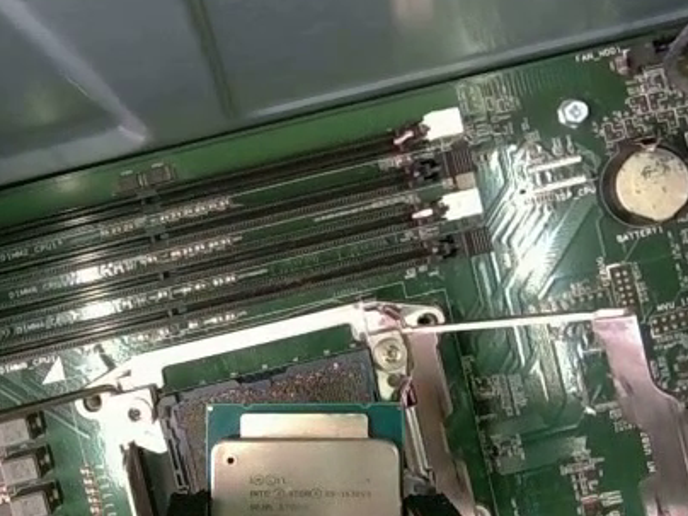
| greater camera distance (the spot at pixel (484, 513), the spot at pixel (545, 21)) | The spot at pixel (484, 513) |
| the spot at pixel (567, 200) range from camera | 19 cm |
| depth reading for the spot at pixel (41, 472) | 18 cm |
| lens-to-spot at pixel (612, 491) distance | 19 cm |
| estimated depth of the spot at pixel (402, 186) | 19 cm |
